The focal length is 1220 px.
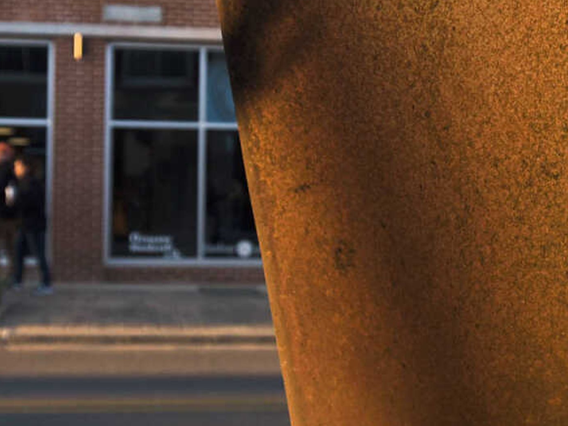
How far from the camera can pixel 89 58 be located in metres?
18.7

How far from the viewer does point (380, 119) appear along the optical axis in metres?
1.88

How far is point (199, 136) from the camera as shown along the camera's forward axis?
62.6 ft

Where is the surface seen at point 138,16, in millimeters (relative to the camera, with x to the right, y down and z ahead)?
(-2214, -3001, 18713)

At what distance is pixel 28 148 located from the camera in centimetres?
1872

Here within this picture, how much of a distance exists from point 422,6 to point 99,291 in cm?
1648

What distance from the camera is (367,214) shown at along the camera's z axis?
6.26 feet

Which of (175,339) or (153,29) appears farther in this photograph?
(153,29)

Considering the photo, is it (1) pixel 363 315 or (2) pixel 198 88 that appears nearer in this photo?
(1) pixel 363 315

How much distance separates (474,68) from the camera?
1805 millimetres

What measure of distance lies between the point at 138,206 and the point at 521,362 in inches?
688

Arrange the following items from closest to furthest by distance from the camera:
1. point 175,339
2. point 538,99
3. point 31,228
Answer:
1. point 538,99
2. point 175,339
3. point 31,228

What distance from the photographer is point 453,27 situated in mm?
1821

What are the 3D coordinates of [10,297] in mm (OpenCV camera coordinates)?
(-3719, 1154, 16863)

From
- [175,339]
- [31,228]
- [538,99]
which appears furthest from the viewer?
[31,228]

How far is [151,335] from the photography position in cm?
1383

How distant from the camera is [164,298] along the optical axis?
17.2m

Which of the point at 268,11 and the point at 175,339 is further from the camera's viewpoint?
the point at 175,339

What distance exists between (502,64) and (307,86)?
0.33 m

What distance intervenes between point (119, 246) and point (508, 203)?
17.5 m

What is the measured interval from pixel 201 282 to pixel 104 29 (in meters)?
4.16

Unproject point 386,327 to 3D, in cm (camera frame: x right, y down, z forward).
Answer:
(16, 18, 191)

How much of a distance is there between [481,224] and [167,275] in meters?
17.4
